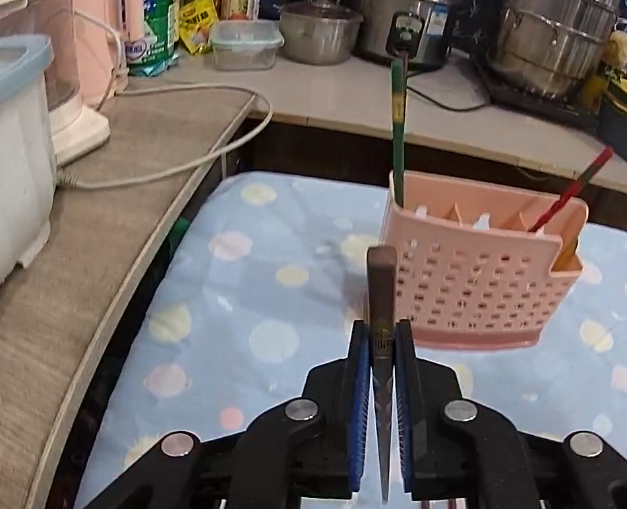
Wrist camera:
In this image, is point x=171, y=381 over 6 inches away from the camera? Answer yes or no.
Yes

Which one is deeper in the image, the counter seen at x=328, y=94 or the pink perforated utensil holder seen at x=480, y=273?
The counter

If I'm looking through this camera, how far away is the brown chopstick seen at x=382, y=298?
4.2 inches

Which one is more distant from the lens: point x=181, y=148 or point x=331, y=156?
Point x=331, y=156

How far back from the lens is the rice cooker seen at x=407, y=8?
28.5 inches

